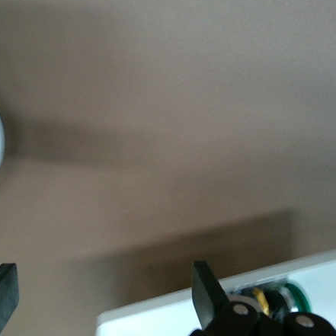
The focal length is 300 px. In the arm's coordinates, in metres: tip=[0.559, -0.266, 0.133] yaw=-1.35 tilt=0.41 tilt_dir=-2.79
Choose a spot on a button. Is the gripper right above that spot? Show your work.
Button: at (290, 299)
Spot straight below the gripper: (104, 148)
Gap right in the picture: about 0.185 m
Gap up in the picture: about -0.146 m
Picture right, in the arm's axes = (cos(yaw), sin(yaw)) = (cos(-1.35), sin(-1.35)) = (0.219, -0.976)
Picture up, in the arm's axes = (-sin(yaw), cos(yaw)) = (0.976, 0.219)
Move = gap right * picture right + gap up * picture up = 0.185 * (0.219, -0.976) + (-0.146) * (0.976, 0.219) = (-0.102, -0.213) m
New position = tip + move = (0.559, -0.266) + (-0.102, -0.213) = (0.457, -0.479) m
Distance to move = sqrt((-0.102)^2 + (-0.213)^2) = 0.236 m
Lined up (within 0.02 m)? 0.236 >= 0.02, so no
